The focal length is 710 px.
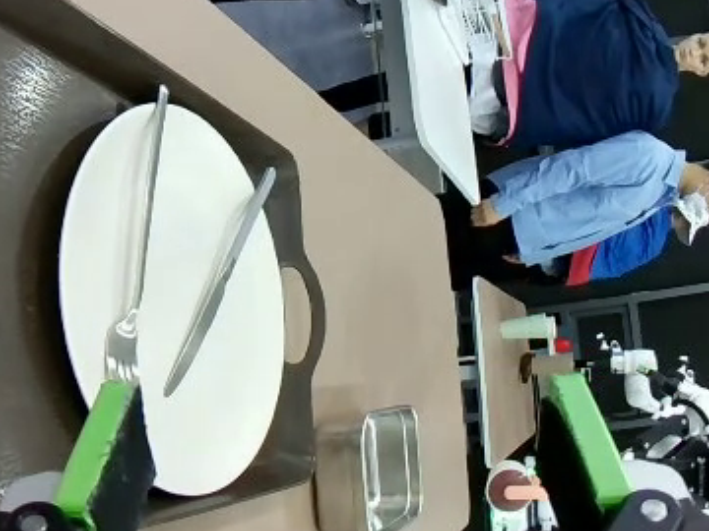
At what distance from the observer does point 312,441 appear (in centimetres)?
60.9

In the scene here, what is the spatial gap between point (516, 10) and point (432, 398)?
3.806ft

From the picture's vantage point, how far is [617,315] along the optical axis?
166.65 inches

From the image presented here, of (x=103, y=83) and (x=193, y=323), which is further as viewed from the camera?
(x=193, y=323)

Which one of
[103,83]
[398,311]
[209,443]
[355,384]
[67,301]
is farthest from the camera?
[398,311]

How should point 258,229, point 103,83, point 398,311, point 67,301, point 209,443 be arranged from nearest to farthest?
point 67,301 → point 103,83 → point 209,443 → point 258,229 → point 398,311

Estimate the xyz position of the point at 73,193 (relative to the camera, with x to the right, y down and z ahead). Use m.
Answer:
(-0.149, -0.036, 0.358)

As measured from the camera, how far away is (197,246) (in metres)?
0.487

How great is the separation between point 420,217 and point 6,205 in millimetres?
859

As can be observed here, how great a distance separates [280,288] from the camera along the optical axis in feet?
1.899

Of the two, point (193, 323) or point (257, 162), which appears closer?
point (193, 323)

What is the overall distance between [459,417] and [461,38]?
1.038 meters

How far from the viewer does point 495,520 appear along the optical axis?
6.698 feet

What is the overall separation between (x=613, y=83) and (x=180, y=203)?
1491 millimetres

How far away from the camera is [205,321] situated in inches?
18.88

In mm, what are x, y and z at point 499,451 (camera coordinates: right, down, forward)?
(457, 593, 2187)

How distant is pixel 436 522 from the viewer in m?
1.013

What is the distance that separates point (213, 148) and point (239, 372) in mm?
164

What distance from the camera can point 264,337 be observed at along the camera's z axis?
551 mm

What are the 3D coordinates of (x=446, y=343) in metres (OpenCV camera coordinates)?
(0.156, 0.134, 1.208)

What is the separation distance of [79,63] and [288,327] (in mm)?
318

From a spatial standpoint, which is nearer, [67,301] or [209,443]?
[67,301]

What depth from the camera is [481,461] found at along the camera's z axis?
205.8 cm
